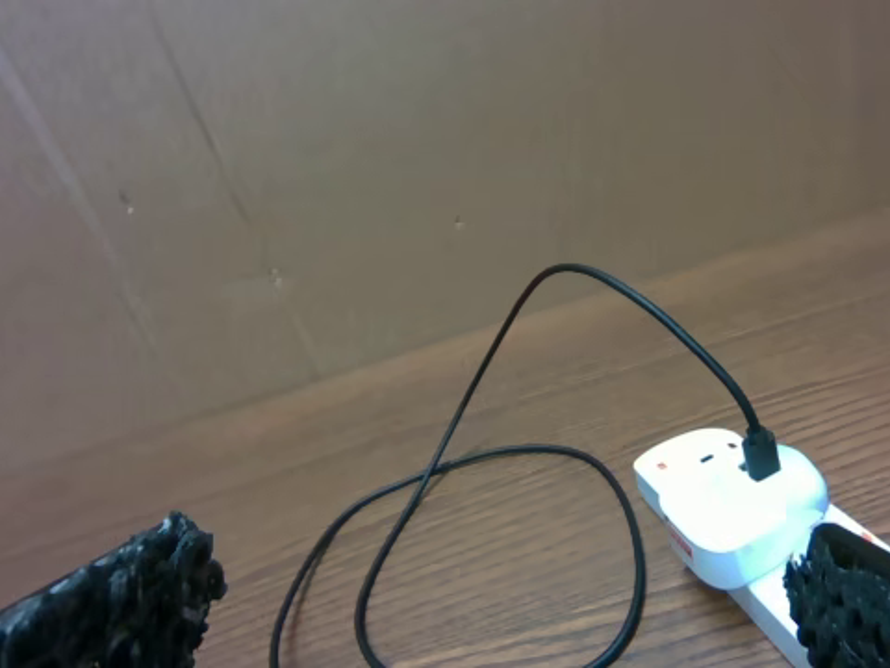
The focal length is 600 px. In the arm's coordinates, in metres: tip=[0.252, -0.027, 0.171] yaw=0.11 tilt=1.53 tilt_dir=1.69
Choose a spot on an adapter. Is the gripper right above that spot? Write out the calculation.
Adapter: pixel (733, 501)
Spot straight below the gripper: below the picture
Gap right in the picture: about 0.061 m
Gap up in the picture: about 0.136 m
Picture right, in the arm's axes = (cos(yaw), sin(yaw)) = (cos(0.11), sin(0.11)) = (0.994, 0.110)
Picture up, in the arm's axes = (-sin(yaw), cos(yaw)) = (-0.110, 0.994)
Move = gap right * picture right + gap up * picture up = 0.061 * (0.994, 0.110) + 0.136 * (-0.110, 0.994) = (0.046, 0.142) m
New position = tip + move = (0.252, -0.027) + (0.046, 0.142) = (0.298, 0.115) m
Distance to move = sqrt(0.046^2 + 0.142^2) = 0.149 m
Lined up (within 0.02 m)? 0.149 >= 0.02, so no
